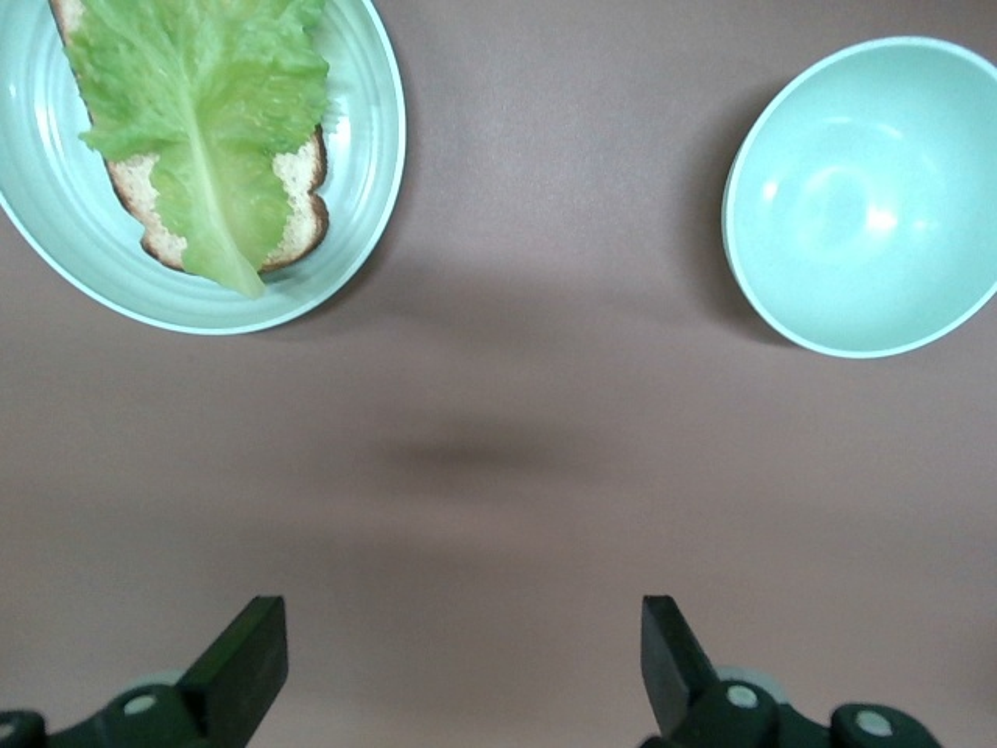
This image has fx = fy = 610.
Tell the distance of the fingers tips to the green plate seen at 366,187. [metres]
0.215 metres

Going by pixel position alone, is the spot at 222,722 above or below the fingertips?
below

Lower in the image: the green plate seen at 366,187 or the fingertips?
the fingertips

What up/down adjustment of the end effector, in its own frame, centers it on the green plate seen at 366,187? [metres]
0.145 metres up

